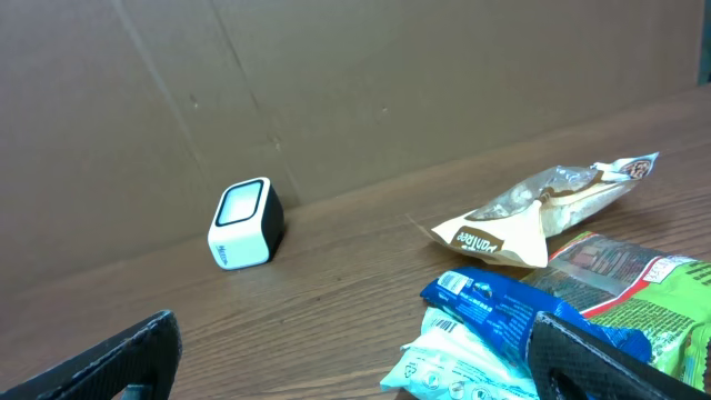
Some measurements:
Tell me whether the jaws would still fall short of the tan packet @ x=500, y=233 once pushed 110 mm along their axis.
yes
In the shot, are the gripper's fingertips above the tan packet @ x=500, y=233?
No.
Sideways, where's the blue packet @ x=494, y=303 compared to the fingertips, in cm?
Approximately 10.0 cm right.
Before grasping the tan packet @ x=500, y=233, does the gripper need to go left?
no
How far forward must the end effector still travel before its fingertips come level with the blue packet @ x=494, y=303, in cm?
I'd say 12.9 cm.
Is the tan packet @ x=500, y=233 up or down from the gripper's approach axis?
It's down.
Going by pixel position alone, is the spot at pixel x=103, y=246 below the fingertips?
No.
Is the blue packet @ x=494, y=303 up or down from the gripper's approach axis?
Move the gripper down.
